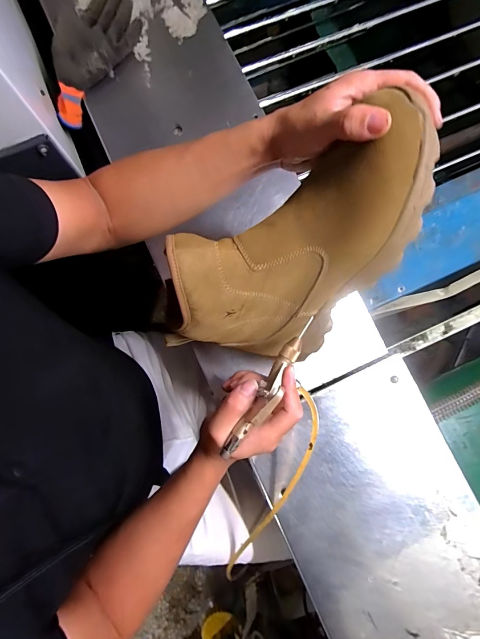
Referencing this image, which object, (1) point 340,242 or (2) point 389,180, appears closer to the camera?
(2) point 389,180

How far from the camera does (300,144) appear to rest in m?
0.27

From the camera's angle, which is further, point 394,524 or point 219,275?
point 394,524

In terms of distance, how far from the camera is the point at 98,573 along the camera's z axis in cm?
33.7

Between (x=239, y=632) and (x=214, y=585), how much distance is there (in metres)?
0.26

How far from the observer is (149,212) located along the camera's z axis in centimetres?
35.8

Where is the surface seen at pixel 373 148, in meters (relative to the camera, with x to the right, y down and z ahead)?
(0.097, -0.125, 0.242)

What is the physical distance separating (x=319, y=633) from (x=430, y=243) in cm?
123.3

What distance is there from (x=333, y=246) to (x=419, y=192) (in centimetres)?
7.3

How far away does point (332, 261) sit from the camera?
0.945 feet

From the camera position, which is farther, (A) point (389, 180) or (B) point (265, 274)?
(B) point (265, 274)

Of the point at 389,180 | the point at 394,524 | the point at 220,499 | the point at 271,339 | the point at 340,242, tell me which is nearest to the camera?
the point at 389,180

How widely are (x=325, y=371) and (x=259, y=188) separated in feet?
0.91

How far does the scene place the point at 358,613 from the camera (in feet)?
1.29

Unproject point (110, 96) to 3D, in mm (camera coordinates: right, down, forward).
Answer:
(-203, -349, 518)

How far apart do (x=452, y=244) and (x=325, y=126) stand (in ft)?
1.11

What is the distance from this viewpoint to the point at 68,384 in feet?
0.94

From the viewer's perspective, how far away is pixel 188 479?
13.93 inches

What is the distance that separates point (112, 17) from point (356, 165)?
1.709 ft

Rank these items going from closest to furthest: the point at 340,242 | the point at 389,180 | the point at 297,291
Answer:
the point at 389,180, the point at 340,242, the point at 297,291

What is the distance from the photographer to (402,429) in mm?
430

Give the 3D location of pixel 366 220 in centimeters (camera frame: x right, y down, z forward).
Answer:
(10.0, -7.9, 26.4)

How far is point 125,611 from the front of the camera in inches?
12.62
